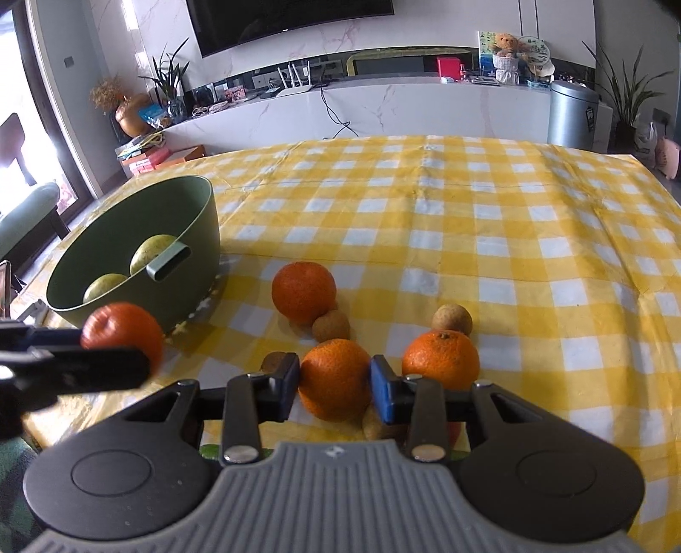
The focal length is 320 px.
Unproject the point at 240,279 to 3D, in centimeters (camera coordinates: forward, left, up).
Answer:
(28.5, 8.8, 0.6)

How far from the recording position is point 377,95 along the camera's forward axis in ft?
4.600

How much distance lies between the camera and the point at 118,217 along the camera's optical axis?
30.5cm

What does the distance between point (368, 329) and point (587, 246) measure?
22.1 centimetres

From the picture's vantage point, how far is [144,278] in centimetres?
18.8

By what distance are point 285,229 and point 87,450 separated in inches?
11.87

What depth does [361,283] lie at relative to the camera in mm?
255

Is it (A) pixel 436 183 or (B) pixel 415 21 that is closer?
(A) pixel 436 183

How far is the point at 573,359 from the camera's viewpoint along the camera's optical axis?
0.165 metres

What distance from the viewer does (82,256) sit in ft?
0.889

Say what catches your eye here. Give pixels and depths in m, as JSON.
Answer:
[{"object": "yellow checked tablecloth", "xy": [511, 238], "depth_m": 0.261}, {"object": "bowl", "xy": [128, 238], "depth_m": 0.319}]

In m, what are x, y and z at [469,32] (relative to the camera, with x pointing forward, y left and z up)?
(1.186, -0.715, 1.359)

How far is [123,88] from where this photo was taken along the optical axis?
1769 millimetres

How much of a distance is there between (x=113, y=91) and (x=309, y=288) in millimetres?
2663

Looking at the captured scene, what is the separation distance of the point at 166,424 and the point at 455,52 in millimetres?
1954

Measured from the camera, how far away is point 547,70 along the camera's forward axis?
1.112 m

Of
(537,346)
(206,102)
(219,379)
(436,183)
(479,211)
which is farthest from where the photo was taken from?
(206,102)

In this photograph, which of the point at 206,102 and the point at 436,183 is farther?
the point at 206,102
